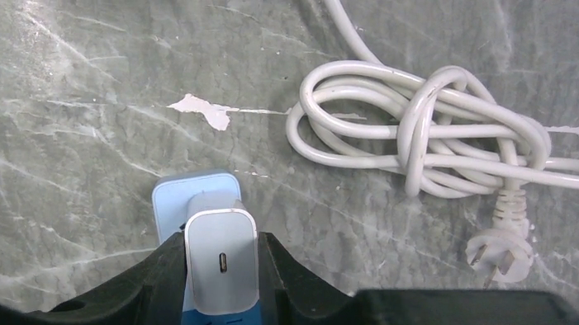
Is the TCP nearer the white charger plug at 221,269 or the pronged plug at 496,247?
The white charger plug.

